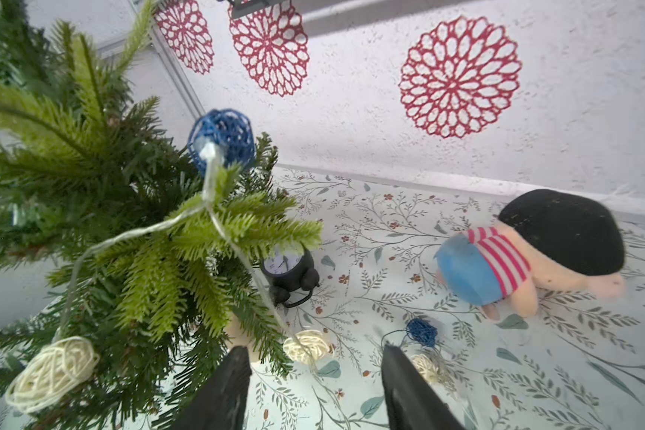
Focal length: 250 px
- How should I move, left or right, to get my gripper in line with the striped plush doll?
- right
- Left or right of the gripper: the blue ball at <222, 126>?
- left
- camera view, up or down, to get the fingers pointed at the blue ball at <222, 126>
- up
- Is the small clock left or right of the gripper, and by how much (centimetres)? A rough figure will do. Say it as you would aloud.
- left: four centimetres
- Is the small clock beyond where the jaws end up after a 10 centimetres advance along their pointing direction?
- yes
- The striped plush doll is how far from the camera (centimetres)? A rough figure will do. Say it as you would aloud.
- twenty-six centimetres
